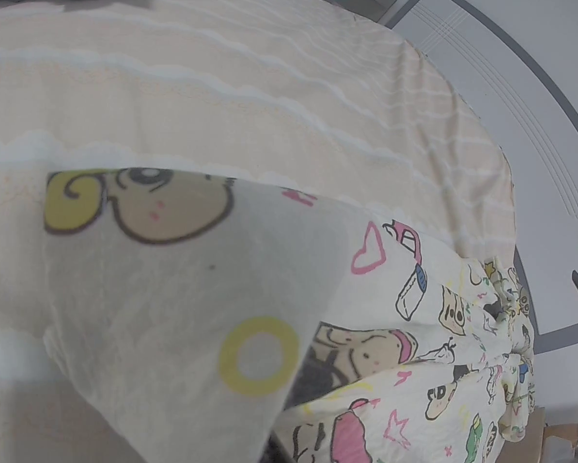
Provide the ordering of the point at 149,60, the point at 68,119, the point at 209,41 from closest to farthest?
the point at 68,119
the point at 149,60
the point at 209,41

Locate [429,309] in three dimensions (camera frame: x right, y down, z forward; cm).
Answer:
(11.2, 5.6, 18.5)

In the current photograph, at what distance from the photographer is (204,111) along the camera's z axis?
12.5cm

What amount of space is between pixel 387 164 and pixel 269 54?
0.492 ft

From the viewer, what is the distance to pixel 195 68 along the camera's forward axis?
5.57 inches

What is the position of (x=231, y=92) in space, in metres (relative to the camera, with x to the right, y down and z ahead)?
(-0.032, -0.089, 0.148)

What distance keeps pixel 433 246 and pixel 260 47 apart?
0.246 metres

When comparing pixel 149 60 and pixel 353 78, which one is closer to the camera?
pixel 149 60

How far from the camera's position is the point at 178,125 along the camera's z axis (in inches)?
4.32

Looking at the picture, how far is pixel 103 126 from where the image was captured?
0.086 m

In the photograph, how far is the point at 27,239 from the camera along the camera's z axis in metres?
0.052

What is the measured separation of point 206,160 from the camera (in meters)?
0.109

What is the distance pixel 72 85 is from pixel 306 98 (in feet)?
0.559

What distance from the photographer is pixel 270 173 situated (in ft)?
0.430

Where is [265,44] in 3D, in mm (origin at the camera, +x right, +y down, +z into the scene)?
(-14, -189, 228)

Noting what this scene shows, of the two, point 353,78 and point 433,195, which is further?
point 353,78

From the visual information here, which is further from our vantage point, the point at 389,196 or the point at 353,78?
the point at 353,78

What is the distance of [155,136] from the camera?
99 millimetres

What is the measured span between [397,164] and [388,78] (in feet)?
1.194

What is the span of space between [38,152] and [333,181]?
15.7 centimetres

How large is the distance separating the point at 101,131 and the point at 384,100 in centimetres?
40.3

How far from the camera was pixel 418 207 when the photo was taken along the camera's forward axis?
0.247 metres

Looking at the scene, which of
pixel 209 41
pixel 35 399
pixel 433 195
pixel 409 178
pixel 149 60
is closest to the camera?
pixel 35 399
